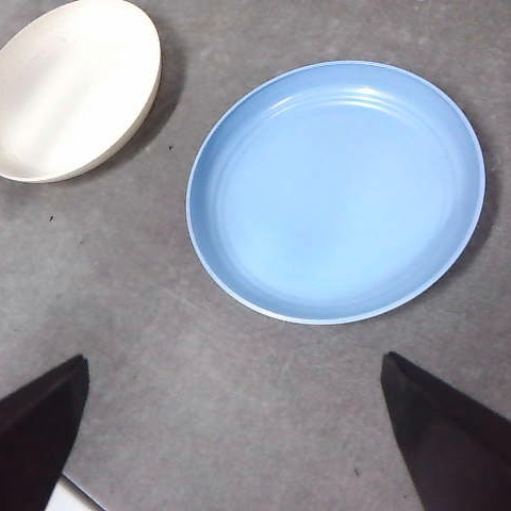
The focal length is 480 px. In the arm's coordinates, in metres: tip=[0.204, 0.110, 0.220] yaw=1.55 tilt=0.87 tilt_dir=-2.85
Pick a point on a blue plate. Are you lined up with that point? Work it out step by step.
Blue plate: at (336, 191)
Where the gripper would land if it went straight down: (343, 436)
Error right in the image ≈ 0.012 m
Error up in the image ≈ 0.164 m
Image right, in the arm's axes = (cos(yaw), sin(yaw)) = (cos(1.55), sin(1.55)) = (0.021, 1.000)
Image up, in the arm's axes = (-sin(yaw), cos(yaw)) = (-1.000, 0.021)
Move = error right × image right + error up × image up = 0.012 × (0.021, 1.000) + 0.164 × (-1.000, 0.021) = (-0.164, 0.015) m
New position = tip + move = (0.204, 0.110) + (-0.164, 0.015) = (0.040, 0.125) m
Distance to move = √((-0.164)² + 0.015²) = 0.165 m
Lined up (within 0.02 m)? 0.165 ≥ 0.02, so no
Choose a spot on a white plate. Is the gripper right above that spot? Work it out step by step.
White plate: at (64, 95)
Where the gripper would land if it went straight down: (343, 436)
Error right in the image ≈ -0.236 m
Error up in the image ≈ 0.310 m
Image right, in the arm's axes = (cos(yaw), sin(yaw)) = (cos(1.55), sin(1.55)) = (0.021, 1.000)
Image up, in the arm's axes = (-sin(yaw), cos(yaw)) = (-1.000, 0.021)
Move = error right × image right + error up × image up = -0.236 × (0.021, 1.000) + 0.310 × (-1.000, 0.021) = (-0.315, -0.229) m
New position = tip + move = (0.204, 0.110) + (-0.315, -0.229) = (-0.111, -0.119) m
Distance to move = √((-0.315)² + (-0.229)²) = 0.389 m
Lined up (within 0.02 m)? 0.389 ≥ 0.02, so no
